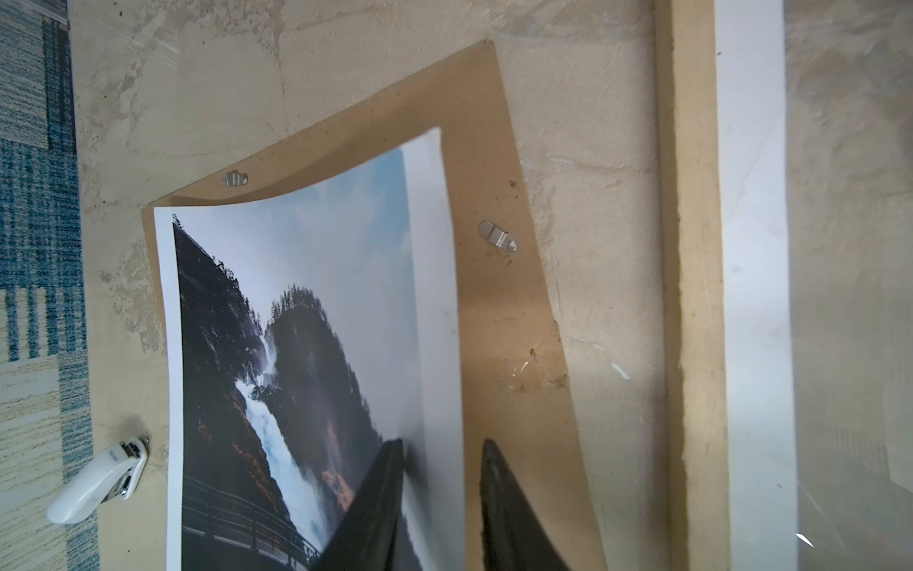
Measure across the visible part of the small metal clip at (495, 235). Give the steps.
Physical size ~ 2.3 cm
Opposite edges: (480, 226), (517, 248)
Apparent size = sqrt((517 - 480)**2 + (248 - 226)**2) = 43 px
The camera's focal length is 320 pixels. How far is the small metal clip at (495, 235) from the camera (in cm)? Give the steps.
Distance from the camera = focal length * physical size / apparent size = 320 * 2.3 / 43 = 17.1 cm
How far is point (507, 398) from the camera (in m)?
0.17
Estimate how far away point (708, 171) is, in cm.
12.9
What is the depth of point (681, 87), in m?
0.13
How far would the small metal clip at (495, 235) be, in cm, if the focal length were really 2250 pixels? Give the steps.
Distance from the camera = focal length * physical size / apparent size = 2250 * 2.3 / 43 = 120.3 cm
